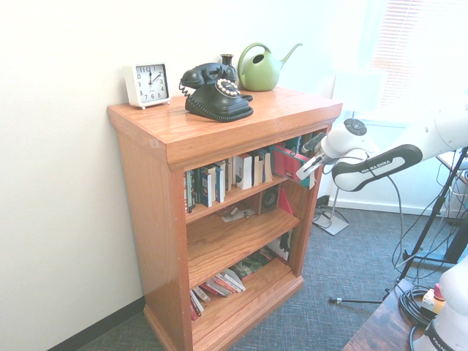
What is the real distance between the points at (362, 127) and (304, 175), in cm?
24.3
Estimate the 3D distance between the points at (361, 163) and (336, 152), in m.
0.124
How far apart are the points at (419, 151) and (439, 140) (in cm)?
4.6
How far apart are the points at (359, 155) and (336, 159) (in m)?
0.102
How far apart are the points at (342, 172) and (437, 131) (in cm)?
24.9
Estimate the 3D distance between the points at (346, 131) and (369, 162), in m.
0.121
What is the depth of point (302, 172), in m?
0.988
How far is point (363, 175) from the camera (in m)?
0.794
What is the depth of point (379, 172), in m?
0.760
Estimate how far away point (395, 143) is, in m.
0.720
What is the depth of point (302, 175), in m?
0.993
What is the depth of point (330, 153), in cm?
92.4
